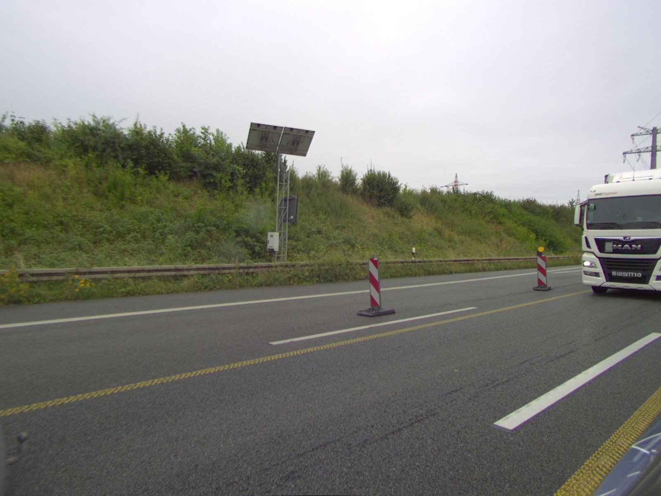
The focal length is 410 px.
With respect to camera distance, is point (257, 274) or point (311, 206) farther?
point (311, 206)

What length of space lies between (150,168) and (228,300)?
13.4 m

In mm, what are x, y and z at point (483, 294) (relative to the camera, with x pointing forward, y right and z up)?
(12359, 4521, -1327)

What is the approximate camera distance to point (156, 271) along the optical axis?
39.5ft

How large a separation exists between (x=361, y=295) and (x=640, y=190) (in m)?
8.65

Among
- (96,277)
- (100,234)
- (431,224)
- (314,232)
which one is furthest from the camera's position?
(431,224)

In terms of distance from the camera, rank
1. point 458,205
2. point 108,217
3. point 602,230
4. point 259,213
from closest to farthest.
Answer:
point 602,230, point 108,217, point 259,213, point 458,205

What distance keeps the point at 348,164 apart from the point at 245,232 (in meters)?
16.4

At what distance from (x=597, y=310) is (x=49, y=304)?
1273cm

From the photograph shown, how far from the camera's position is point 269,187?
976 inches

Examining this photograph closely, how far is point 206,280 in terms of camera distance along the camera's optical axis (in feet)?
41.5

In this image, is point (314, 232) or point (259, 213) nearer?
point (259, 213)

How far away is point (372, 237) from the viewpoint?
1044 inches

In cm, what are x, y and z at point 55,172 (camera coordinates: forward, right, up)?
(1760, -1210, 318)

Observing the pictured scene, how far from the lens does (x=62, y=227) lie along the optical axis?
1509cm

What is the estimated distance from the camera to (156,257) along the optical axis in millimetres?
13477

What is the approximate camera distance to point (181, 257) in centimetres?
1575

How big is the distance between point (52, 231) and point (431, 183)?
1466 inches

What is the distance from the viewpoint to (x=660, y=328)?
24.9 ft

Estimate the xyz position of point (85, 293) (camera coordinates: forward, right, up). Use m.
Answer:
(10.35, -6.32, -1.13)

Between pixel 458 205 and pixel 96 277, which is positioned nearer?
pixel 96 277

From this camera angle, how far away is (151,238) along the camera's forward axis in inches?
643

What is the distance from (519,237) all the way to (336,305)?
38563 millimetres
